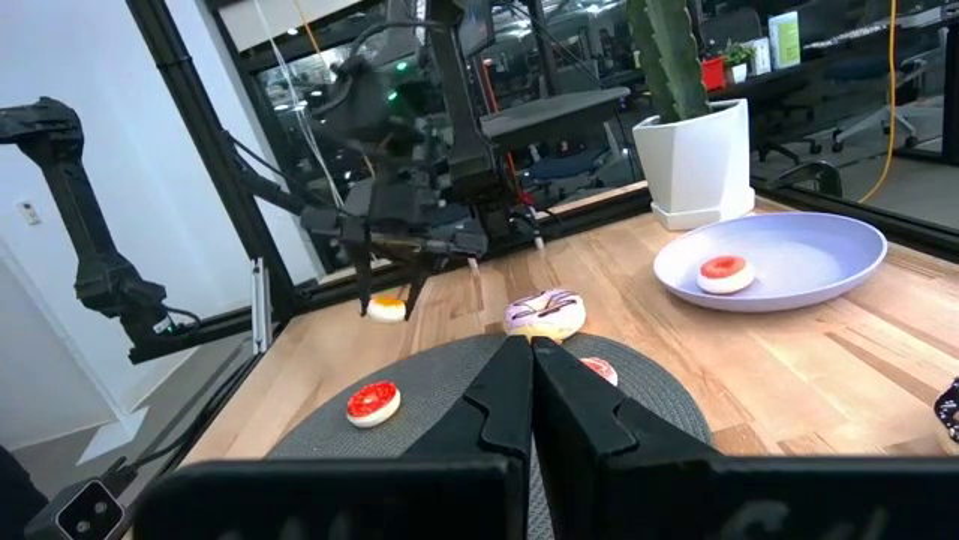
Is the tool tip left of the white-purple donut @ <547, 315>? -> yes
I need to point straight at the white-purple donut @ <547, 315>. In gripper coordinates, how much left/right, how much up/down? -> Move 4.6 cm to the right and 14.9 cm down.
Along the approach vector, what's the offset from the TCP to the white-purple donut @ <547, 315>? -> It's 33.0 cm.
